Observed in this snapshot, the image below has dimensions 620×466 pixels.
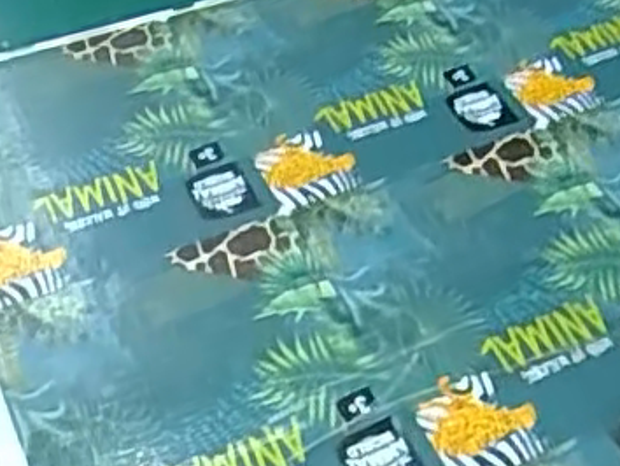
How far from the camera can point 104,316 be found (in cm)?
41.0

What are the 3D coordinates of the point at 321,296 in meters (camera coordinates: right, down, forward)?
(0.004, 0.027, 0.431)

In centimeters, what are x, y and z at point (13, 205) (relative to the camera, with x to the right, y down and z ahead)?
(-13.4, -1.2, 43.6)

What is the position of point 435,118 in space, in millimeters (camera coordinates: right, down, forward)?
(62, -58, 504)

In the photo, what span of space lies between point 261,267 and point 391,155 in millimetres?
93

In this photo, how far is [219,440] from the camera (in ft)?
1.265

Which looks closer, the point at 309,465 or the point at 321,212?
the point at 309,465

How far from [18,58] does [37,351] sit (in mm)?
173

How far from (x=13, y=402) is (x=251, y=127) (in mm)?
180

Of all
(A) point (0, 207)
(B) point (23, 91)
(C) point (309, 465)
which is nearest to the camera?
(C) point (309, 465)

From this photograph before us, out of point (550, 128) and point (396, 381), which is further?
point (550, 128)

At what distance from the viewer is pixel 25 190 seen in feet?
1.449

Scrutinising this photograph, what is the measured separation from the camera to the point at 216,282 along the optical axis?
430 millimetres

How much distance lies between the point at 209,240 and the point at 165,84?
98 millimetres

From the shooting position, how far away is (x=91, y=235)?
0.434 metres

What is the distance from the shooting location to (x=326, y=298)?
1.417ft

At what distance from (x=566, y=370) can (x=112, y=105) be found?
0.238 metres

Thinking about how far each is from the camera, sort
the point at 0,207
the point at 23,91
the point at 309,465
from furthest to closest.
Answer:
the point at 23,91 → the point at 0,207 → the point at 309,465

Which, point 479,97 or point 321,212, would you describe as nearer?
point 321,212

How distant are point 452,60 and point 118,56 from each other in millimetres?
176

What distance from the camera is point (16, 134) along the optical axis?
1.515 feet

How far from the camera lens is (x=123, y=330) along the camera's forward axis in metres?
0.408

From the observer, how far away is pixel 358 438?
1.298ft
